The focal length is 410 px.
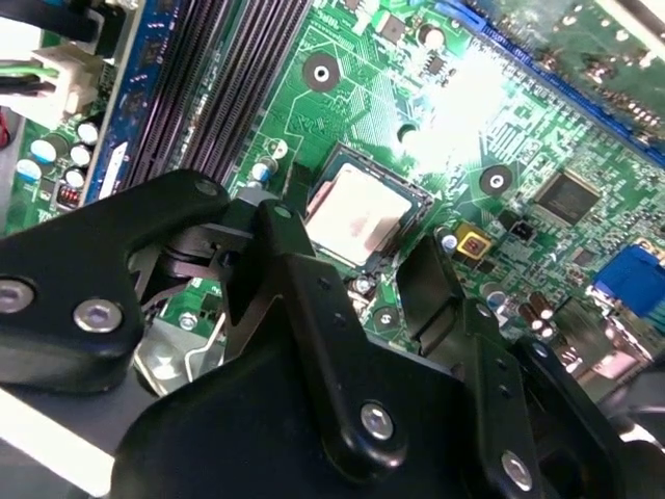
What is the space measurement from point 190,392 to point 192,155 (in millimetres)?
100

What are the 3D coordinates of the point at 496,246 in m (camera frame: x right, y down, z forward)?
(0.068, 0.000, 0.169)

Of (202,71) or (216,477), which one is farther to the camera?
(202,71)

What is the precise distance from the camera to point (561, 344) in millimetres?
190

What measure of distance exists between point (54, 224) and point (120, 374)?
3.1cm

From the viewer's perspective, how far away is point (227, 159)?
14.6cm

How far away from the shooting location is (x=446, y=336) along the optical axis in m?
0.115

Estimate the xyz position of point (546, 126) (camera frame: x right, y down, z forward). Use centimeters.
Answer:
(7.6, -4.3, 14.4)

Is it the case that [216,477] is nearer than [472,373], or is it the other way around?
[216,477]

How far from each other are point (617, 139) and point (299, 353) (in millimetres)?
139

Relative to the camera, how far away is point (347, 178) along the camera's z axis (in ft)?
0.481

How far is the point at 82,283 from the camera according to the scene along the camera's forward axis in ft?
0.217

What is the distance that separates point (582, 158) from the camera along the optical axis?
150mm

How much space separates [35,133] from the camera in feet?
0.443

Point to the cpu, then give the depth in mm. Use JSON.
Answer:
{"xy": [360, 214], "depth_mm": 154}

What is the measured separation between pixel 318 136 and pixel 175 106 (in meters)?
0.048

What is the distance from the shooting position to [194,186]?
0.103 meters

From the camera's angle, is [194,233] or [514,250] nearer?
[194,233]
